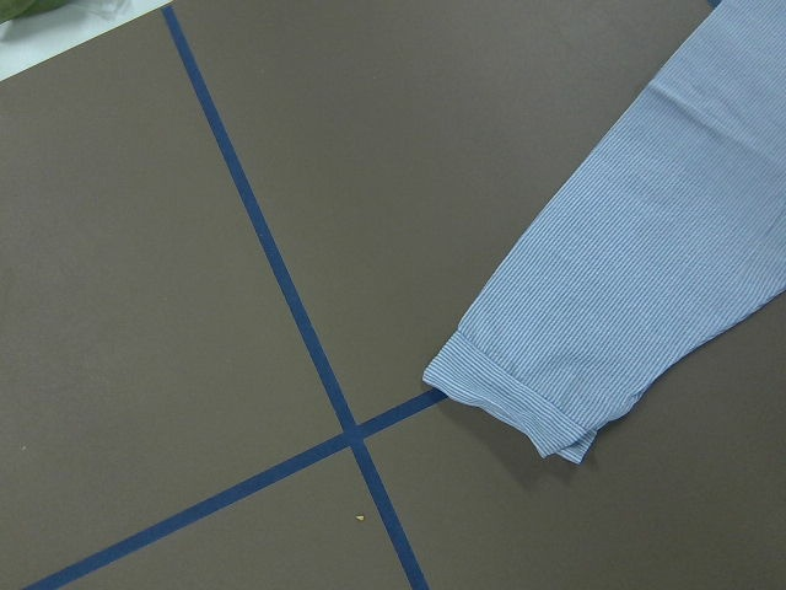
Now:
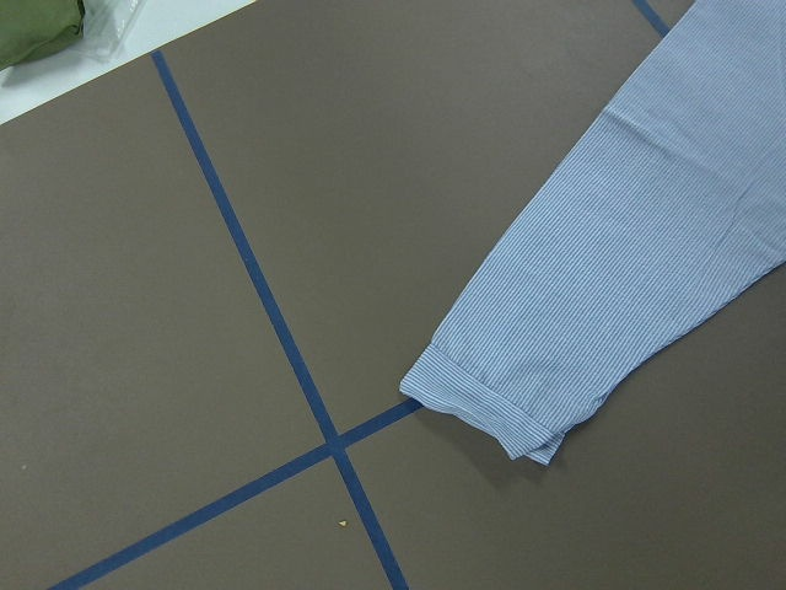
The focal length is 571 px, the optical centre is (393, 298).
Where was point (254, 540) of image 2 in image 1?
[266, 532]
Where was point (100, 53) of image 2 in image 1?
[105, 9]
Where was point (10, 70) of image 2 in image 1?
[9, 24]
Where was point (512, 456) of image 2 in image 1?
[543, 454]
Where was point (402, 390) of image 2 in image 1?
[425, 379]
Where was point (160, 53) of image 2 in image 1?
[171, 9]
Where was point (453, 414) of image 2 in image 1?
[480, 407]
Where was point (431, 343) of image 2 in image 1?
[457, 330]
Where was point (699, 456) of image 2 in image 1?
[739, 459]
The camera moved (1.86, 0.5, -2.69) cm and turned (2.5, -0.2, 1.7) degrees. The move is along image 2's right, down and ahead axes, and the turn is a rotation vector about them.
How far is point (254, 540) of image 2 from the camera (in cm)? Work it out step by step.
Same point in image 1: (266, 532)
Lens distortion: small
With the camera's turn undone = (266, 532) rotated by (-2.5, 0.2, -1.7) degrees = (273, 565)
Shift in y = 565 − 540 = 25 px
Pixels from centre = 565 − 298 = 267 px
Depth = (focal length × move down − pixels from centre × move ahead) ÷ shift = (571 × 0.5 − 267 × (-2.69)) ÷ 25 = (285.5 − (-718.23)) ÷ 25 = 1003.73 ÷ 25 = 40.1 cm
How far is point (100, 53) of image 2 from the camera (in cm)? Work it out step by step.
Same point in image 1: (105, 9)
Lens distortion: small
With the camera's turn undone = (105, 9) rotated by (-2.5, 0.2, -1.7) degrees = (105, 48)
Shift in x = 105 − 100 = 5 px, too small to triangulate
Estimated depth ≈ 63.7 cm
